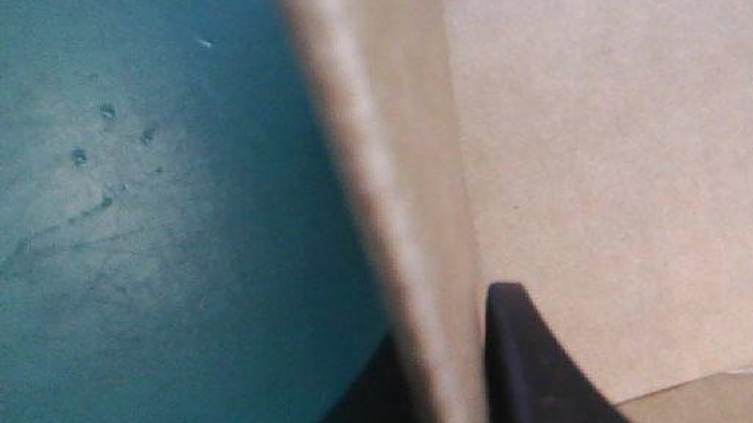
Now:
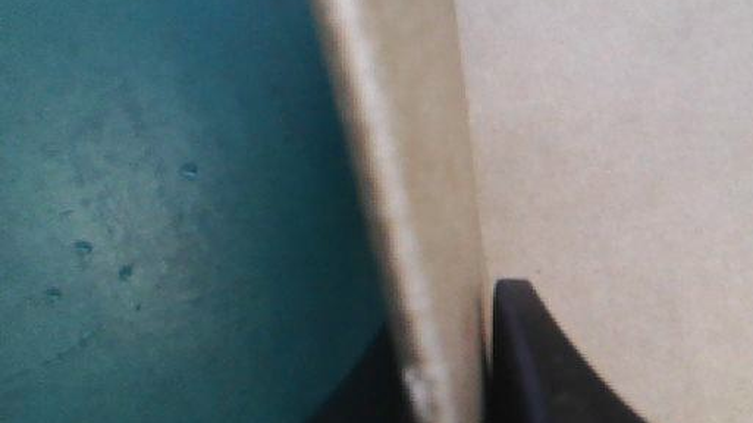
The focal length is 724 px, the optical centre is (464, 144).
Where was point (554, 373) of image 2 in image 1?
on the gripper
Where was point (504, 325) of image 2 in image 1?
on the gripper
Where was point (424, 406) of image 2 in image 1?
moved
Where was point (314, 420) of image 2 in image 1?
on the gripper
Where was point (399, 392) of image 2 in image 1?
on the gripper
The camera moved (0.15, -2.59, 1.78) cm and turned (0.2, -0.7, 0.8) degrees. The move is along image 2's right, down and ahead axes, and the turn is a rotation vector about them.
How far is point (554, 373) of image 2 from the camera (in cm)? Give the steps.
Same point in image 1: it moves with the camera, so can't triangulate
Estimated depth ≈ 8.7 cm
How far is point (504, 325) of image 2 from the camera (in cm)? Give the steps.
Same point in image 1: it moves with the camera, so can't triangulate
Estimated depth ≈ 10.0 cm
